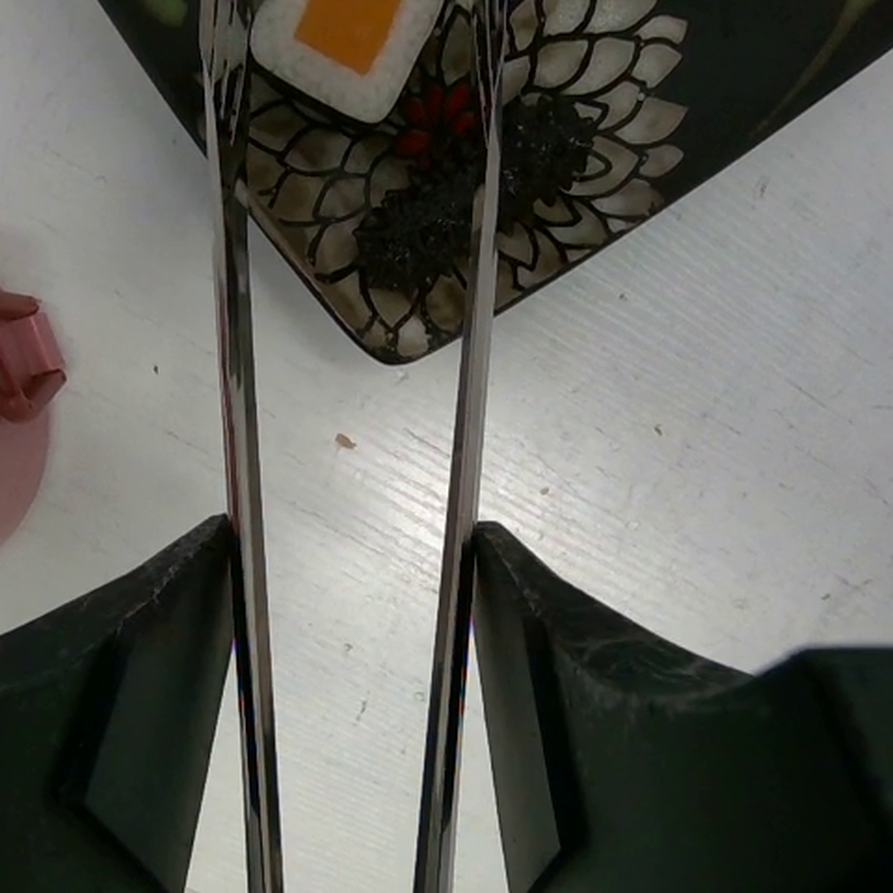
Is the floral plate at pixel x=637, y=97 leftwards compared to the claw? No
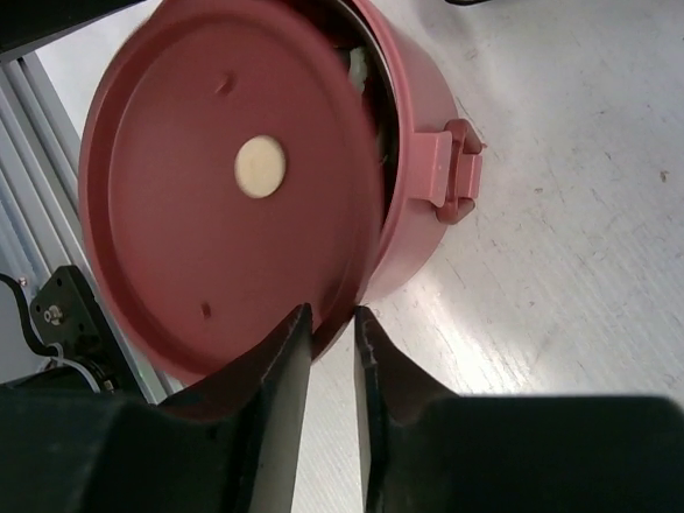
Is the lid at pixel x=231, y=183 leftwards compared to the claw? Yes
